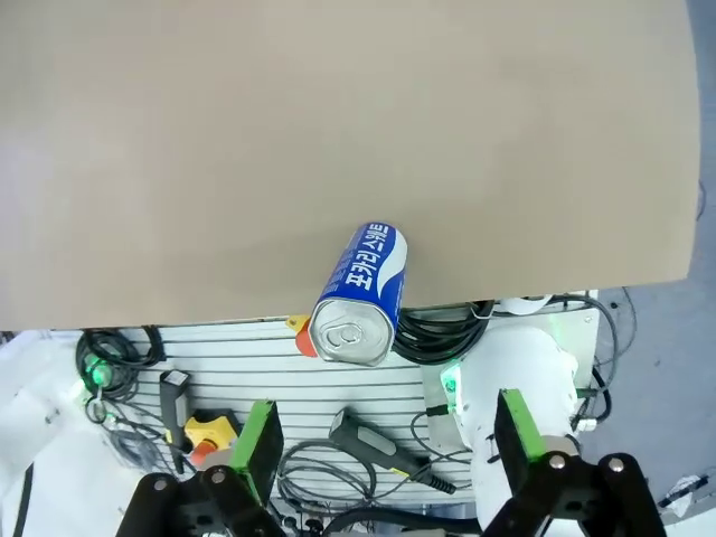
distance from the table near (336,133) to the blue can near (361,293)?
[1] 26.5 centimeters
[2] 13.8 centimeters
2
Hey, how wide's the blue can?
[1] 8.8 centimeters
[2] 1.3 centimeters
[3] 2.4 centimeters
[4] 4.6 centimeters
4
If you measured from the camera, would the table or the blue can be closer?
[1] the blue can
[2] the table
1
